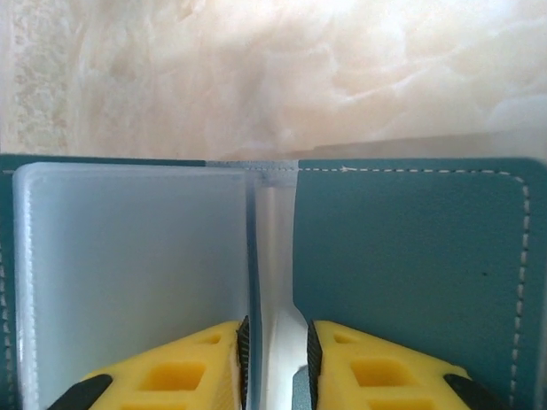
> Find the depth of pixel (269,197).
0.105 metres.
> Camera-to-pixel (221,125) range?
0.130 metres.
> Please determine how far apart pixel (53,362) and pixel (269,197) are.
0.065 metres.
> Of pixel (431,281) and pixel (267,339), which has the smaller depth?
Pixel (431,281).
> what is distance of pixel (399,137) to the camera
0.082 metres.
